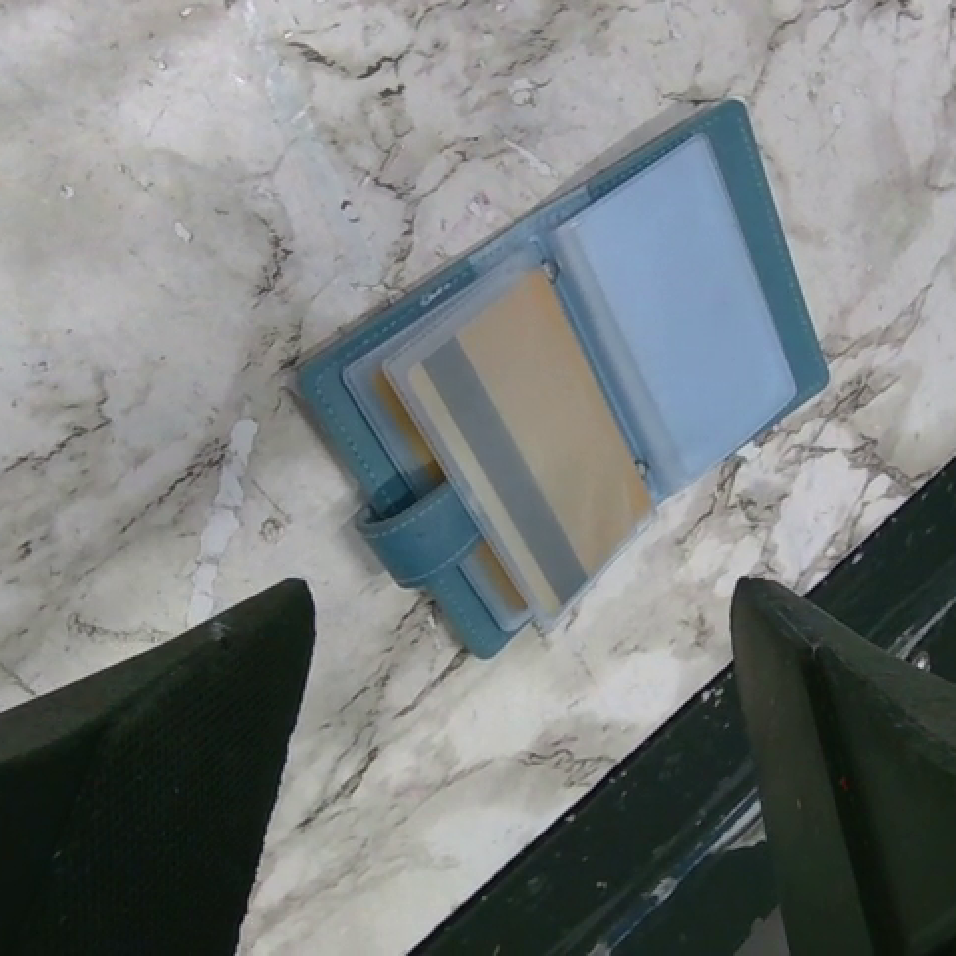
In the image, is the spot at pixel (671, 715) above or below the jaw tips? Below.
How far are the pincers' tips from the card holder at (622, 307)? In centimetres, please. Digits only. 12.9
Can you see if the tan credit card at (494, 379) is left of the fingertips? Yes.
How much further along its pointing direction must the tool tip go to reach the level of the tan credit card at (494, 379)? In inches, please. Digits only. 3.5
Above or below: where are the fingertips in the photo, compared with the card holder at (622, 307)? Below.
